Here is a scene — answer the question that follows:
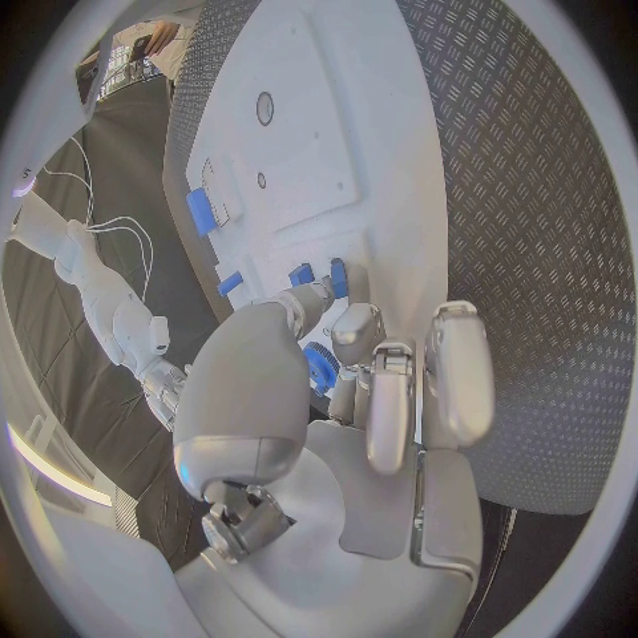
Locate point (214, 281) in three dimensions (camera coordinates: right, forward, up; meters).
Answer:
(-0.290, 0.432, 0.085)

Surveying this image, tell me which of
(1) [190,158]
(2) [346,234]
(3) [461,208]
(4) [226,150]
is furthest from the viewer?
(1) [190,158]

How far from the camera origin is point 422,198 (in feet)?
0.275

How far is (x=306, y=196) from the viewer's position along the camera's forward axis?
123 millimetres

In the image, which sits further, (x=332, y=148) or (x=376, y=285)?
(x=376, y=285)

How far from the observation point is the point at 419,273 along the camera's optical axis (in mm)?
106

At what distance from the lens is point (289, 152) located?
0.111m

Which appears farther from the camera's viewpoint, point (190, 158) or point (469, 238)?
point (190, 158)

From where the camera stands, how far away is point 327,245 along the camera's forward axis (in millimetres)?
135

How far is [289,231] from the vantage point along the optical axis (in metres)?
0.163

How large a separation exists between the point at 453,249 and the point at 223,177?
23.1cm

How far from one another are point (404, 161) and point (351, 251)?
60 mm

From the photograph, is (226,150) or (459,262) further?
(226,150)

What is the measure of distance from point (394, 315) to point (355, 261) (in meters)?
0.046

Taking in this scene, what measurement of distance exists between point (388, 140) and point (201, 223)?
28.0 centimetres

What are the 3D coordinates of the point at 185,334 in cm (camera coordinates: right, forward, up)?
(-85.1, 93.5, -7.0)

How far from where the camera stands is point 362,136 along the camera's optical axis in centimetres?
8.4

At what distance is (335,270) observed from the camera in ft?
0.423

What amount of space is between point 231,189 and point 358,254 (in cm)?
16.7

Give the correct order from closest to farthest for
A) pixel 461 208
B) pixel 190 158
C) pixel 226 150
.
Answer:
pixel 461 208, pixel 226 150, pixel 190 158

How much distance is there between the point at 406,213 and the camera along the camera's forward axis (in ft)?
0.306

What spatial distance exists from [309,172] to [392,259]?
0.076 metres

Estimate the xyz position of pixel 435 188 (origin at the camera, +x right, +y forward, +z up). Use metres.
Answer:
(0.061, 0.077, 0.057)
